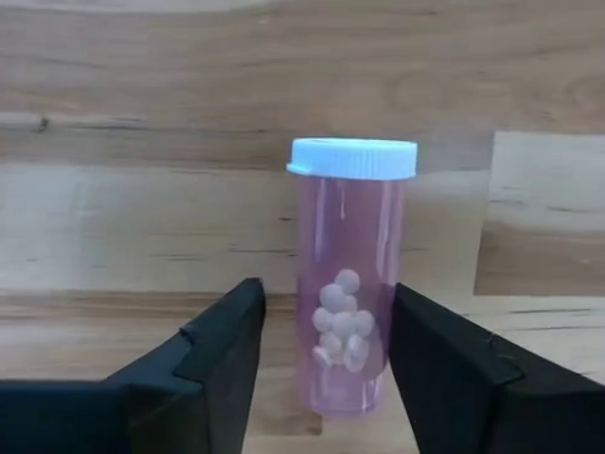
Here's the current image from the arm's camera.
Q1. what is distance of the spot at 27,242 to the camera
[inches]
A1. From the viewpoint of this photo, the spot at 27,242 is 4.0 in away.

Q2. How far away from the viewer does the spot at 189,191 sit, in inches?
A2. The spot at 189,191 is at a depth of 4.0 in.

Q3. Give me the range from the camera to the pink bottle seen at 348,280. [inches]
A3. Relative to the camera, the pink bottle seen at 348,280 sits at a depth of 3.5 in.

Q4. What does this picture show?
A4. It shows a see-through pink container with a light blue lid and small white pieces inside, positioned between dark gripper fingers against a wood-plank background.

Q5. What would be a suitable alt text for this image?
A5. A robot gripper's black fingers on either side of a pink pill bottle over a wooden surface.

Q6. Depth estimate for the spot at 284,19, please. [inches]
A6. The spot at 284,19 sits 3.7 in from the camera.

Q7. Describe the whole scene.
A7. A translucent pink bottle with a pale blue ribbed cap lies between two black gripper fingers, with a cluster of small white pill-like pieces inside it. Beneath it is a wooden surface made of light and darker brown planks with visible grain.

